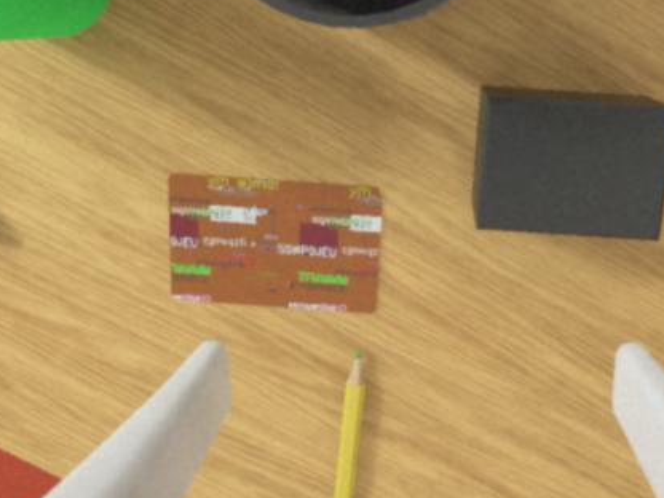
> Which way should the end effector shift to line up with the spot at (149,371), left or right?
Left
> The pencil at (348,452): left or right of the hand?
Left
> How much farther forward along the gripper's pointing direction is the card at (275,243) than the fingertips?
183 mm
> How deep is the pencil at (348,452) relative to the fingertips, in the gripper's pointing direction?
177 mm
> distance gripper fingertips→the block at (572,163)?
144 mm
> I'd like the distance from the camera to the spot at (559,229).
271 mm
